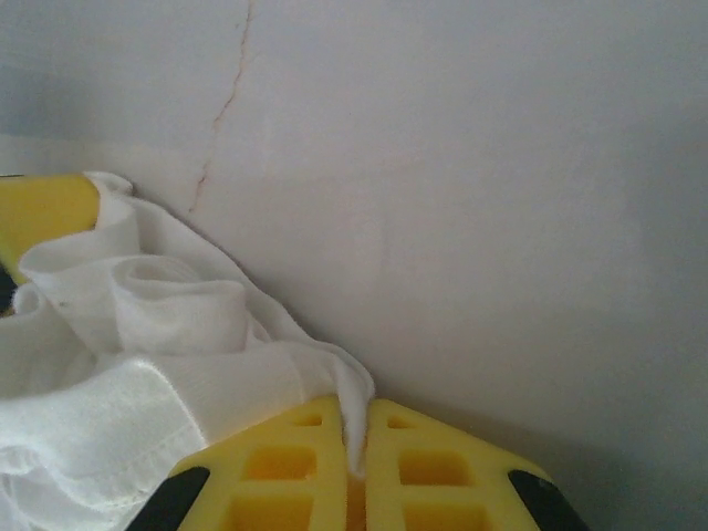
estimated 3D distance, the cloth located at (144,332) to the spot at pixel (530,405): 7.9 centimeters
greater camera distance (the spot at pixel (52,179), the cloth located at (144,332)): the spot at pixel (52,179)
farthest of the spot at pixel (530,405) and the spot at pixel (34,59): the spot at pixel (34,59)
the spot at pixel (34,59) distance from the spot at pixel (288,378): 19.6 centimeters
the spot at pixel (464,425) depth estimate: 8.3 centimeters
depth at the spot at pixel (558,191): 6.7 centimeters
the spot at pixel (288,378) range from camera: 8.4 centimeters
